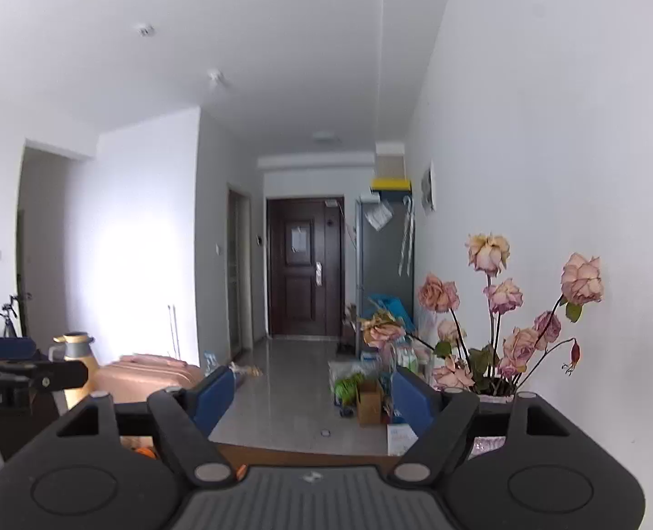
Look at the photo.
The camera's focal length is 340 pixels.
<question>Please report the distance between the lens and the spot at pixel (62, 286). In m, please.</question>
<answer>Roughly 3.04 meters.</answer>
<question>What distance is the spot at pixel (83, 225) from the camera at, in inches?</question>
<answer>Roughly 118 inches.</answer>
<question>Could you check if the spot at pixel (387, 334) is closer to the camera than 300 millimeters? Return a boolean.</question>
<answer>False</answer>
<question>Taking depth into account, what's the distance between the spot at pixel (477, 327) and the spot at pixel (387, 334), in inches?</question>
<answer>Roughly 37 inches.</answer>
